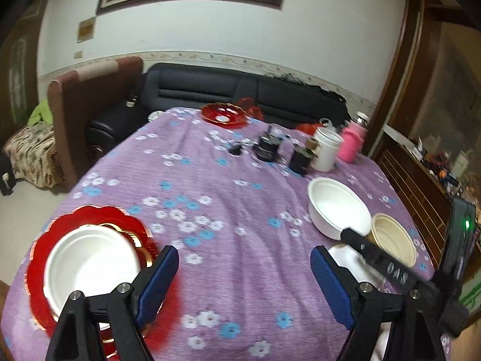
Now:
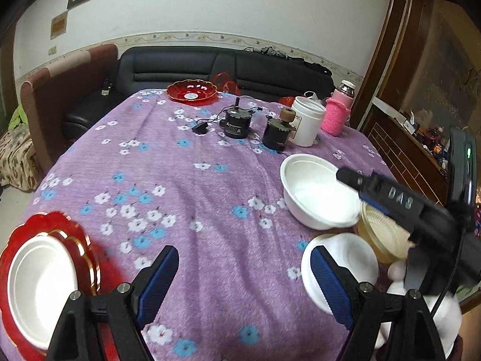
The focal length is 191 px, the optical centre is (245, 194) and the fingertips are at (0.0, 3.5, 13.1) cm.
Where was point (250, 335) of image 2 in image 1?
[284, 319]
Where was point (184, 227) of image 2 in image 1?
[230, 231]
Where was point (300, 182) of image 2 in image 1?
[323, 201]
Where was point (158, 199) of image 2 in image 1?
[205, 207]
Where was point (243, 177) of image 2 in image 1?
[275, 194]
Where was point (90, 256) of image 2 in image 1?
[148, 249]
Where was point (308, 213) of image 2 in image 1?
[331, 225]
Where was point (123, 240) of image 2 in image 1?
[174, 239]
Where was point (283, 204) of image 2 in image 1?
[308, 218]
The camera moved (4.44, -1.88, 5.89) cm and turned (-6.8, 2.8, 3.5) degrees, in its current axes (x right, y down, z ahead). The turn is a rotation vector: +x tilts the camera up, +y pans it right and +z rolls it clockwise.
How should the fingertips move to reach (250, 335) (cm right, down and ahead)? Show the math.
Same point in image 1: (284, 319)
Lens distortion: too large to triangulate
Depth ≈ 16.7 cm
Right of the camera ≈ 0.6 cm
Down from the camera ≈ 15.2 cm
Offset = (right, down, depth) - fingertips = (0.6, 15.2, 16.7) - (0.0, 3.5, 13.1) = (0.6, 11.7, 3.6) cm
Is that point where the fingertips would close? no
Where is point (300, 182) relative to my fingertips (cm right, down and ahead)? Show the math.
Same point in image 1: (323, 201)
Lens distortion: too large to triangulate
Depth ≈ 33.6 cm
Right of the camera ≈ 10.0 cm
Down from the camera ≈ -2.3 cm
Offset = (right, down, depth) - fingertips = (10.0, -2.3, 33.6) - (0.0, 3.5, 13.1) = (10.0, -5.8, 20.5) cm
Is that point where the fingertips would close? no
